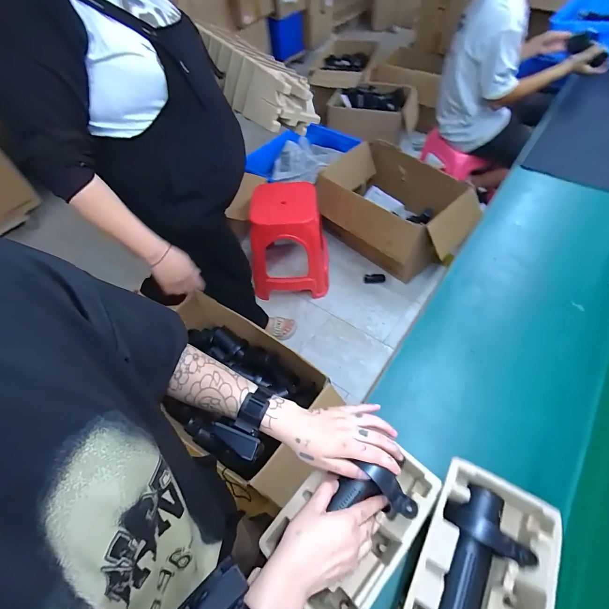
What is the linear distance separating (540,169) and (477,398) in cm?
77.8

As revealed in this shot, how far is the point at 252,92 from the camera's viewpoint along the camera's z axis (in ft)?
2.84

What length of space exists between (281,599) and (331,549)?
0.220ft

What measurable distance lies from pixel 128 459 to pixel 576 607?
0.72 m

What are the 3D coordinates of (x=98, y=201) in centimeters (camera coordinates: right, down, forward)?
(-43.1, -21.5, 68.4)

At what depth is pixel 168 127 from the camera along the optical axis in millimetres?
713

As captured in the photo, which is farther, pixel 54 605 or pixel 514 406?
pixel 514 406

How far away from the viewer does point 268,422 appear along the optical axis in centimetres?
44.6

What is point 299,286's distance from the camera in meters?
1.62

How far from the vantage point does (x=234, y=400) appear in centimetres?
45.1

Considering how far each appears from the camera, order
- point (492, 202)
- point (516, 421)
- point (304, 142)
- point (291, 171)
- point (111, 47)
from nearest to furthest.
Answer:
point (111, 47) < point (516, 421) < point (492, 202) < point (291, 171) < point (304, 142)

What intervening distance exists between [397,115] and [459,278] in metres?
1.80

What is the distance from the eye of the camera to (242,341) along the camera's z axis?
135.9 centimetres

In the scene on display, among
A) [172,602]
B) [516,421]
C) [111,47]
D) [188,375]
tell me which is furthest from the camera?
[516,421]

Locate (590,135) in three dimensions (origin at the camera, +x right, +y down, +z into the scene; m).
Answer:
(1.017, -0.601, 1.159)

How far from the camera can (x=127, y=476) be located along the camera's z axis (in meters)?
0.24

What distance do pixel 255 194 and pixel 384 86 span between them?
154.6 cm

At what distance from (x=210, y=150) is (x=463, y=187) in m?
1.22

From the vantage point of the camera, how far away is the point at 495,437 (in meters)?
0.66

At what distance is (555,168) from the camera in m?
1.01

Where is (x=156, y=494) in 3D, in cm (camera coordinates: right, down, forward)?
(-12.4, 16.0, 27.4)

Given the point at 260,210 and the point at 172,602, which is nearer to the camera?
the point at 172,602

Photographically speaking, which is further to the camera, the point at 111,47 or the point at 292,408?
the point at 111,47
